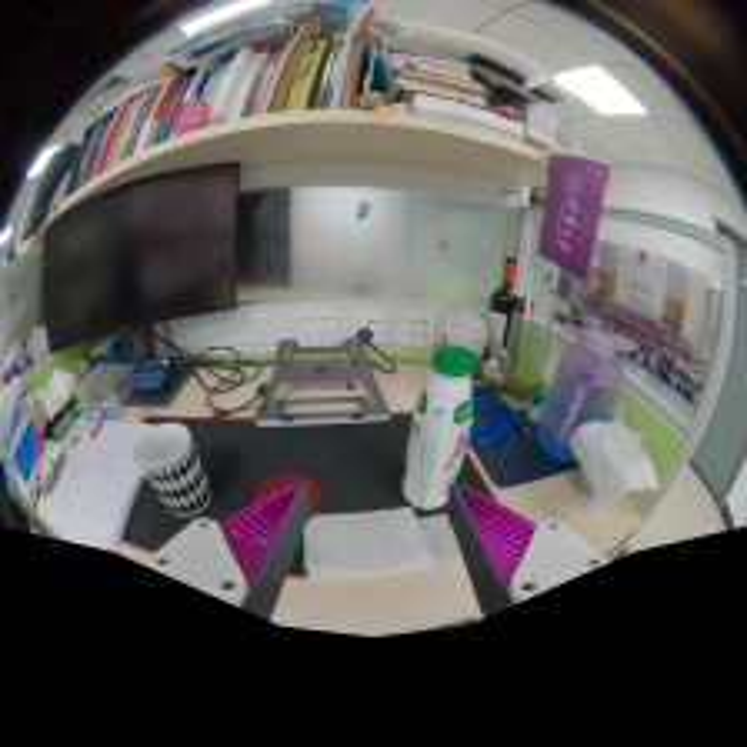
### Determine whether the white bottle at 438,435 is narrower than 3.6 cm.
no

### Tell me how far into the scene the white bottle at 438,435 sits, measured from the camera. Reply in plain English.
From where the picture was taken, the white bottle at 438,435 is about 26.9 cm away.

